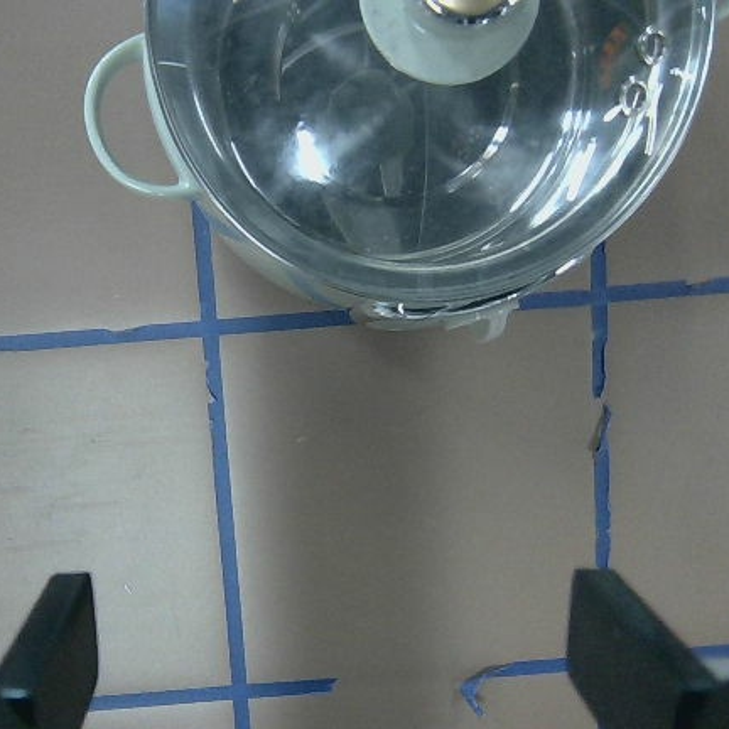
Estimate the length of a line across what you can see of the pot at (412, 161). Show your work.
Actual size ≈ 24.4 cm
Edge pixels: (107, 169), (665, 169)
Size in the image = 665 − 107 = 558 px
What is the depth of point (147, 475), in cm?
49.7
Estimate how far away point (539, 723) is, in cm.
52.2
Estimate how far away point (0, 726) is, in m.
0.097
